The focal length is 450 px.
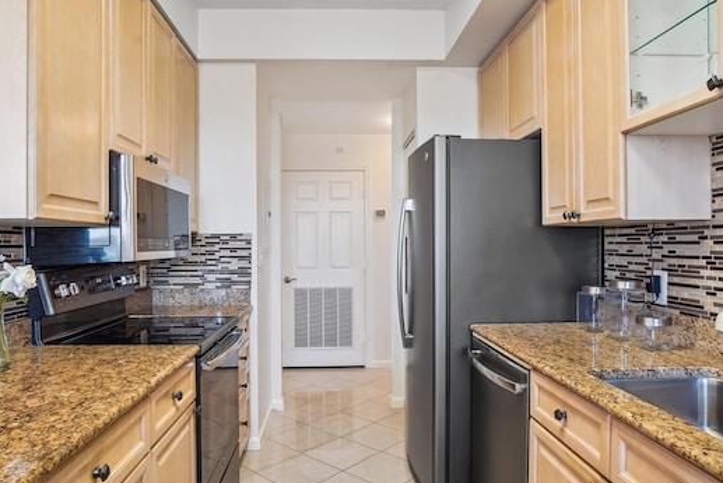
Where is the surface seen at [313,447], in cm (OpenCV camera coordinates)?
(-30, 127, 277)

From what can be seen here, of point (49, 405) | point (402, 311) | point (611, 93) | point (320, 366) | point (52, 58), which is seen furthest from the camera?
point (320, 366)

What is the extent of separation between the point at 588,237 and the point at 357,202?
276 cm

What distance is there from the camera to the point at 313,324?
15.0 ft

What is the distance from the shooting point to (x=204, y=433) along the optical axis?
1.74 meters

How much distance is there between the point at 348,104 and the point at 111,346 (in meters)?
2.59

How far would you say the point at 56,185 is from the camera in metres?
1.31

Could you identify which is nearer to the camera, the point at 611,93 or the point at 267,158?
the point at 611,93

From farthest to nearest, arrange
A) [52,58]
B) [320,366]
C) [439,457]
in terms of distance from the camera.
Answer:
[320,366], [439,457], [52,58]

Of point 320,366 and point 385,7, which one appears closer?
point 385,7

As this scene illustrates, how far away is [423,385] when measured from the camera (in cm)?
218

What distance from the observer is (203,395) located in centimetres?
173

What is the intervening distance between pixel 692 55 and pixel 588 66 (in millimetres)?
412

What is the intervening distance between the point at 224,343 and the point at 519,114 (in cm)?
182

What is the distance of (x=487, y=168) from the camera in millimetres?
2033

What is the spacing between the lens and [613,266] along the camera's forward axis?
2037 millimetres

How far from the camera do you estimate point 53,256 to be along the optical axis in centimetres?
166

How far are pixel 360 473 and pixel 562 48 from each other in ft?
7.58

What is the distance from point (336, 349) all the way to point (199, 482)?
2.93 meters

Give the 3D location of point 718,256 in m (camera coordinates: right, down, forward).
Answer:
(1.20, 0.05, 1.55)

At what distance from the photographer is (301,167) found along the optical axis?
4569 millimetres

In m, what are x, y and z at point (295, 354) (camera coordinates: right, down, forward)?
(-0.67, 1.15, 4.55)

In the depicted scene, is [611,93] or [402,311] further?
[402,311]
